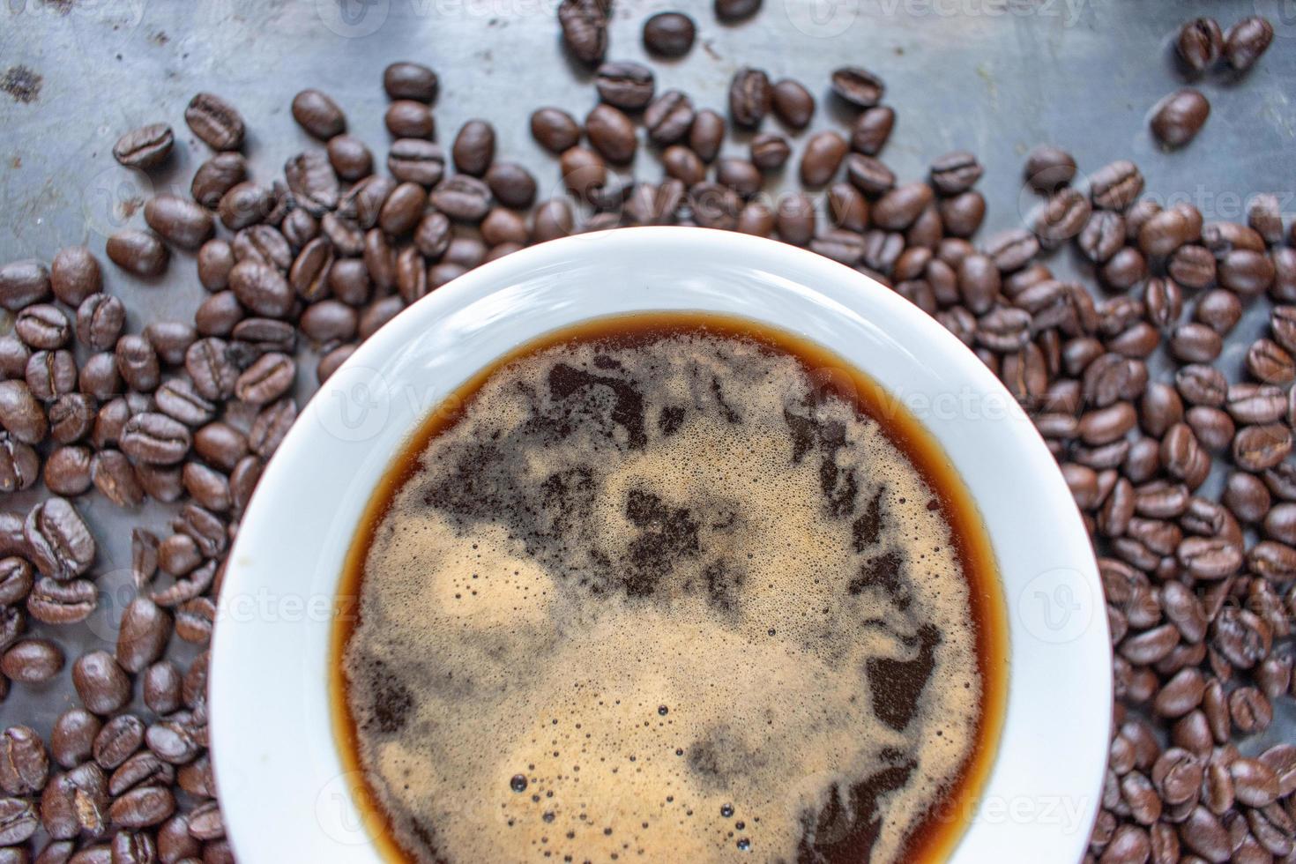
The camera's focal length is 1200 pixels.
(1) whats closer to the camera the surface at (738,265) or the surface at (815,116)
Use a full sentence.
Solution: When the surface at (738,265) and the surface at (815,116) are compared by distance to the camera, the closer is the surface at (738,265).
(2) Depth of the dark brown coffee bean seen at (58,539) from the viewer (centimeters)? Round it. Use a full sentence.
Solution: The dark brown coffee bean seen at (58,539) has a depth from the camera of 19 centimeters.
(3) Is it more than 40 centimeters from the camera to the surface at (532,706)? Yes or no?
Solution: no
